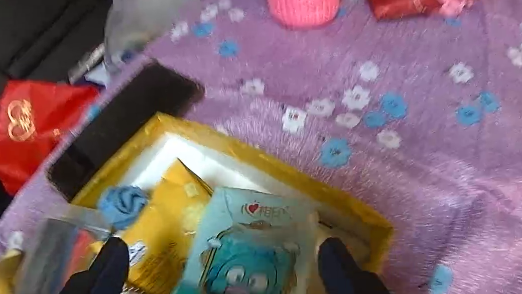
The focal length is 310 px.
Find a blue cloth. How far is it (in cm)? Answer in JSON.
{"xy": [124, 203], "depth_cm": 19.2}
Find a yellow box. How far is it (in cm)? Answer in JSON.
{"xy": [371, 222], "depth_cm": 13.9}
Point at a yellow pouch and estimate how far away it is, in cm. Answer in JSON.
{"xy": [170, 222], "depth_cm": 15.4}
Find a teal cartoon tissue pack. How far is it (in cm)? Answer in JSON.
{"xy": [246, 268], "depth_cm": 12.0}
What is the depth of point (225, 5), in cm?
33.8
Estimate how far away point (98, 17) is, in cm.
95.8
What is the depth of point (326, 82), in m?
0.247
